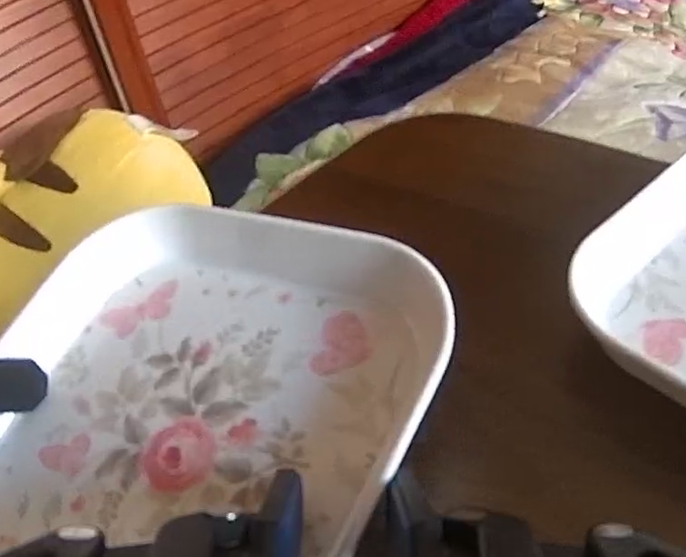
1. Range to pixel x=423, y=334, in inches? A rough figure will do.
Roughly 7 inches.
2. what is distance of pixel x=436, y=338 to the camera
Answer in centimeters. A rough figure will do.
17 centimeters.
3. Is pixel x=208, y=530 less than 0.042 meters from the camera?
no
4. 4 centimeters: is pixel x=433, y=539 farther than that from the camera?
yes
